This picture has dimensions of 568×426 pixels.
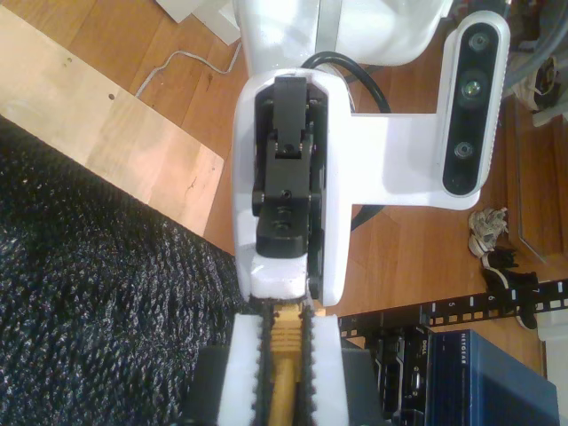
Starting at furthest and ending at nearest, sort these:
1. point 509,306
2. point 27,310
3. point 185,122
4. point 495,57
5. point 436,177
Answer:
1. point 185,122
2. point 509,306
3. point 27,310
4. point 436,177
5. point 495,57

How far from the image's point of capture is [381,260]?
2.70 metres

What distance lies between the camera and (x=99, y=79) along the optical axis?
2.337 feet

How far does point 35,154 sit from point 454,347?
1.517 feet

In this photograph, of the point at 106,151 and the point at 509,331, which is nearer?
the point at 106,151

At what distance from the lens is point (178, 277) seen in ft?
1.96

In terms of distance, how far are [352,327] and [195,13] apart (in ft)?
5.64

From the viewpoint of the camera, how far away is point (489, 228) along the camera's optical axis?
362.0 cm

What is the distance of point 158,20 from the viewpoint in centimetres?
194.2

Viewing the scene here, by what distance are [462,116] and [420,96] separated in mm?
3070

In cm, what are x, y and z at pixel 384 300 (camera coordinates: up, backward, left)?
(-43.5, -263.6, -45.9)

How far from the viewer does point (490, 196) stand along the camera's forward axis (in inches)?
146.90

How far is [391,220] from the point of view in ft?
9.39

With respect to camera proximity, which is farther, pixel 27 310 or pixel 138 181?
pixel 138 181

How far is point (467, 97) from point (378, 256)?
8.093 feet

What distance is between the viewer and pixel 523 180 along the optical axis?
3745 millimetres

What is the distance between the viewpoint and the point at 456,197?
0.28 meters

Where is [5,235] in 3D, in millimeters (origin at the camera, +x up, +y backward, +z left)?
(-21, -477, 249)

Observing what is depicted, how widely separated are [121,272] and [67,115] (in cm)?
23.5

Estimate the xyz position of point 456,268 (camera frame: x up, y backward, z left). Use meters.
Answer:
(-0.345, -3.264, -0.998)

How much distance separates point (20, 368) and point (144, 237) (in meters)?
0.17

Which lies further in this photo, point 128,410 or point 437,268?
point 437,268

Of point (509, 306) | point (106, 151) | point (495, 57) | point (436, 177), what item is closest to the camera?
point (495, 57)
